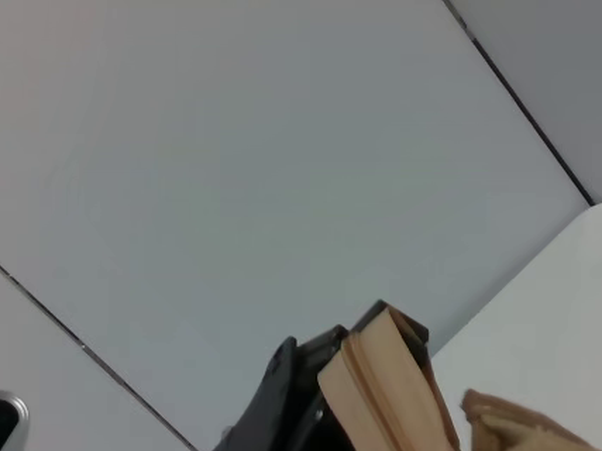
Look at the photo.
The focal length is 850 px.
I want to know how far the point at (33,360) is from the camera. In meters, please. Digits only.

0.689

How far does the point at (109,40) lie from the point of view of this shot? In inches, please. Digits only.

26.2

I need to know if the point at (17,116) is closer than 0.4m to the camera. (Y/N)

N

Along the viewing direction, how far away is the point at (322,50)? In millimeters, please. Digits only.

709

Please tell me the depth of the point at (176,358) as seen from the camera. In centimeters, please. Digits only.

71.9

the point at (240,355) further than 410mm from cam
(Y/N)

Y

